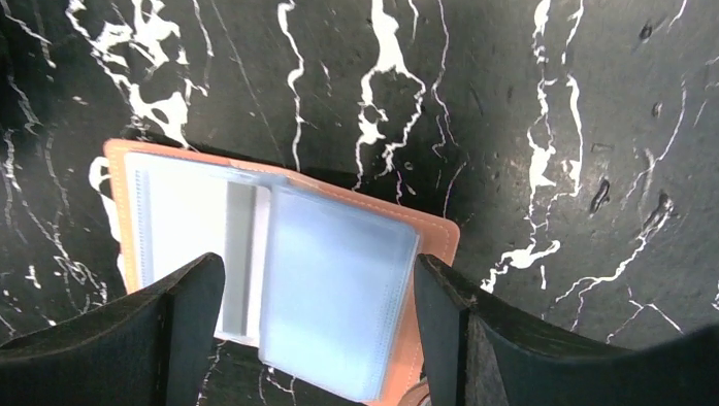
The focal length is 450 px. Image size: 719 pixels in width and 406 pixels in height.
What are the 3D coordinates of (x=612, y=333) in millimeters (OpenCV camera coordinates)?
(106, 55, 191)

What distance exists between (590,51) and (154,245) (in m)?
0.197

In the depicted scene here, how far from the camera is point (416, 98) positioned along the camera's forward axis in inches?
6.65

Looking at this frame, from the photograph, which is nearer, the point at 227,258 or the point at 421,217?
the point at 421,217

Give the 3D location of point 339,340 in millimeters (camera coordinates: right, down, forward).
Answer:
(-9, 61, 197)

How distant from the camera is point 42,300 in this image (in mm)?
261

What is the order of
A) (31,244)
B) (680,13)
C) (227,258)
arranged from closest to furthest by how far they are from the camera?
(680,13) → (227,258) → (31,244)

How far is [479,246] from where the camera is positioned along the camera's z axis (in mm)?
188

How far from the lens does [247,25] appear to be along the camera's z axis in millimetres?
170

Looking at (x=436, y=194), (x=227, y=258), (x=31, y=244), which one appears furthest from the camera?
(x=31, y=244)

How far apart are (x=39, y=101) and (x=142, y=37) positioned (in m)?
0.069

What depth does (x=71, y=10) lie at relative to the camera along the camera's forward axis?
0.182m

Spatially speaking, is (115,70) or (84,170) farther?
(84,170)

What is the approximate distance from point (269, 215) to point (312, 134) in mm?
39

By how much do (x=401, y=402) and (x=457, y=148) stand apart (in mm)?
116

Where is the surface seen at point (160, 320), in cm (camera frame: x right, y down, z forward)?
(-4.2, 2.5, 9.2)

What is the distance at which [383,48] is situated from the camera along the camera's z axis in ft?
0.538

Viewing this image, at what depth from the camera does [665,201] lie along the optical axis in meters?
0.166

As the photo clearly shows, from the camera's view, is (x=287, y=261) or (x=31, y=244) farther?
(x=31, y=244)

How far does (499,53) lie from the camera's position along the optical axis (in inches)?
6.18

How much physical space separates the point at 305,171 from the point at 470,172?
68mm

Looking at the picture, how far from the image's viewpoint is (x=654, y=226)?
0.170 metres

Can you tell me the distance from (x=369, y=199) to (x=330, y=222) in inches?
0.71
